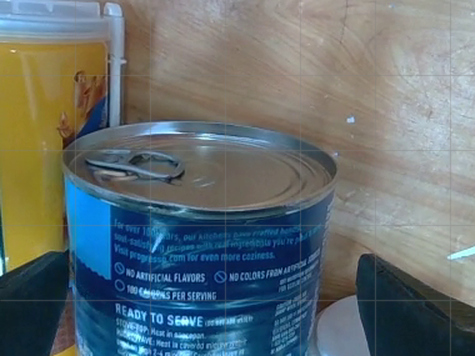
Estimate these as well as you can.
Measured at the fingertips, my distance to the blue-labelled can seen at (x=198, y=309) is 0.9 inches.
